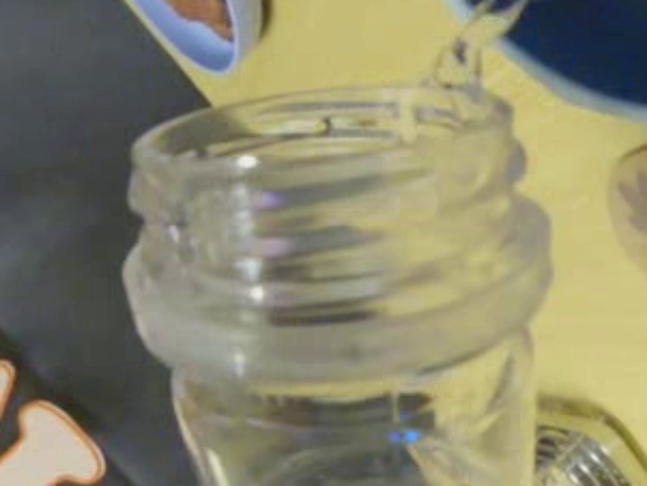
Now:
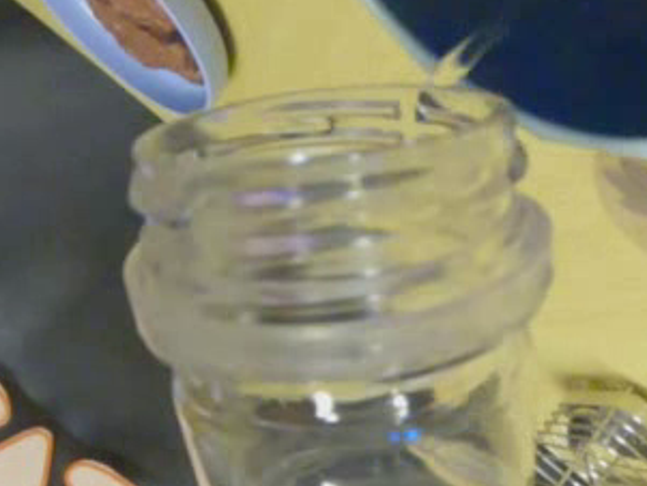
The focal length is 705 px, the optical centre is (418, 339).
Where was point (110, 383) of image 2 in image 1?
[85, 330]
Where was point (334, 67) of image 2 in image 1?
[364, 37]
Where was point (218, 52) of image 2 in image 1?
[254, 10]
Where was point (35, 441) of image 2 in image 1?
out of view
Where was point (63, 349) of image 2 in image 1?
[45, 287]
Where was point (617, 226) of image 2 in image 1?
[621, 244]
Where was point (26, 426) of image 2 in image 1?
out of view
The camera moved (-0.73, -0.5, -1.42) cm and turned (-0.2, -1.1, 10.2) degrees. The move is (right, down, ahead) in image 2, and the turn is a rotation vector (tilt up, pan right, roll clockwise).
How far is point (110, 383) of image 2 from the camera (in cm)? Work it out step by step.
Same point in image 1: (85, 330)
Lens distortion: too large to triangulate
Depth ≈ 72.1 cm
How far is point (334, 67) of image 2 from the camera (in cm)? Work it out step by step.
Same point in image 1: (364, 37)
Lens distortion: too large to triangulate
Depth ≈ 34.2 cm
